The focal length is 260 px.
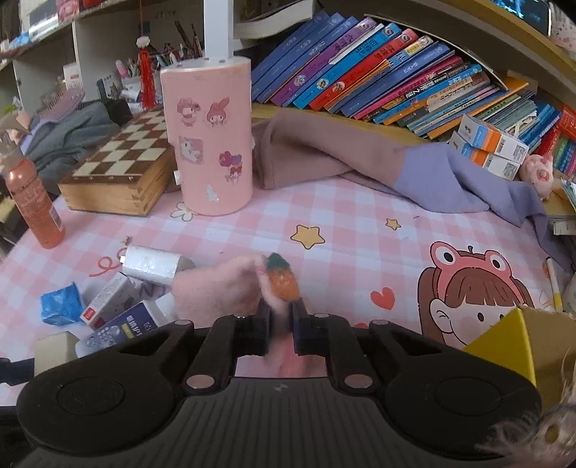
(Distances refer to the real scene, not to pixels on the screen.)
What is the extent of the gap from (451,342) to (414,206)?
198 millimetres

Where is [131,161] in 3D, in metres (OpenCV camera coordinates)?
(-0.184, -0.099, 0.292)

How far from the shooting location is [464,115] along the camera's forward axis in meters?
0.34

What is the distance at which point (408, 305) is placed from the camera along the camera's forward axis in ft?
0.75

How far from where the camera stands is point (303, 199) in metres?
0.33

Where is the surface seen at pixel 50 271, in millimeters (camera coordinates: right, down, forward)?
(-264, 36, 226)

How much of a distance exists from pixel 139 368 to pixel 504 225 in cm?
49.8

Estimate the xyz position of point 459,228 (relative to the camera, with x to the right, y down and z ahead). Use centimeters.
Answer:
(25.0, -1.5, 31.2)

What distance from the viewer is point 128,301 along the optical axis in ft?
0.65

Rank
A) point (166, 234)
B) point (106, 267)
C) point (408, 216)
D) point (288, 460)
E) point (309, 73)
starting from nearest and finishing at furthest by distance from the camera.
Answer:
point (288, 460) < point (106, 267) < point (166, 234) < point (408, 216) < point (309, 73)

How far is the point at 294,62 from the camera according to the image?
39.3 centimetres

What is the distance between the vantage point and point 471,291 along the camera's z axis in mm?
241

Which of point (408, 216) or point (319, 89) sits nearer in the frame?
point (408, 216)

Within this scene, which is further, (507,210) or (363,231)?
(507,210)

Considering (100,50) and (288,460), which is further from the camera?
(100,50)

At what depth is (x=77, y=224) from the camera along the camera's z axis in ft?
0.92

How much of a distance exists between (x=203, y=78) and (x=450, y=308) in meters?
0.32

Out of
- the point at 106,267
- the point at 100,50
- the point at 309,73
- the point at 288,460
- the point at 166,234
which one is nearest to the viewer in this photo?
the point at 288,460

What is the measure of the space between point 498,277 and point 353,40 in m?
0.41

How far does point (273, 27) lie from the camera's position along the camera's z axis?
318 mm

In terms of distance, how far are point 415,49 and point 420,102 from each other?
0.324ft

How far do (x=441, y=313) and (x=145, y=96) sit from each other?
1.807 ft

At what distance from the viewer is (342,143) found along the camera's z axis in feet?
1.12
